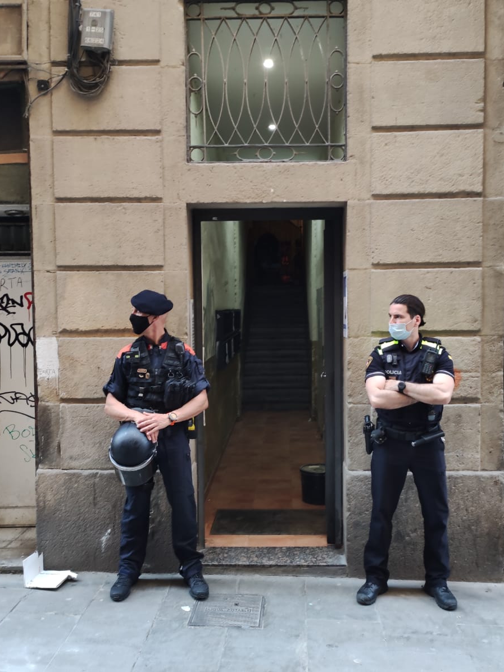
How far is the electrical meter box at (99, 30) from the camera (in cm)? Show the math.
Edge pixels: (97, 8), (97, 52)
Physical size ≈ 31.4 cm
Size in pixels = 52 - 8 = 44 px
Focal length ≈ 640 px
Depth = focal length * physical size / size in pixels = 640 * 31.4 / 44 = 456.7 cm
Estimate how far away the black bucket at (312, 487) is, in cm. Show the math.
Edge pixels: (313, 463), (313, 505)
Physical size ≈ 39.3 cm
Size in pixels = 505 - 463 = 42 px
Depth = focal length * physical size / size in pixels = 640 * 39.3 / 42 = 598.9 cm
